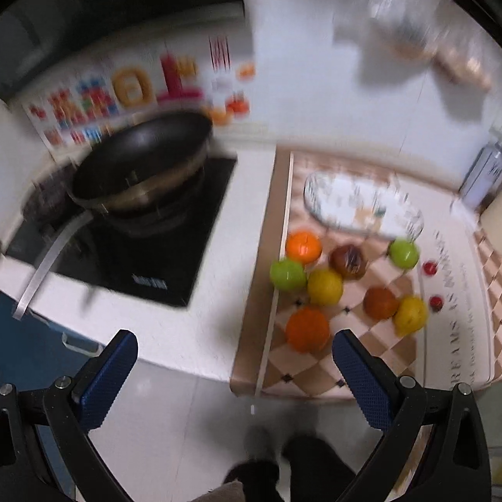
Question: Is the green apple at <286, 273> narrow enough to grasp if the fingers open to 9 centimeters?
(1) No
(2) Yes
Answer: (2) Yes

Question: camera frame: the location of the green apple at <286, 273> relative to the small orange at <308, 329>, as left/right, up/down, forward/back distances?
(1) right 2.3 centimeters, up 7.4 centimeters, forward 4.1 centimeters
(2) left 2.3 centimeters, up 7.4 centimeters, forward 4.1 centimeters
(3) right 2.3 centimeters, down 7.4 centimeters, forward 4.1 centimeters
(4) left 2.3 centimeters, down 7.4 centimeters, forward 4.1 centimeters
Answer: (2) left 2.3 centimeters, up 7.4 centimeters, forward 4.1 centimeters

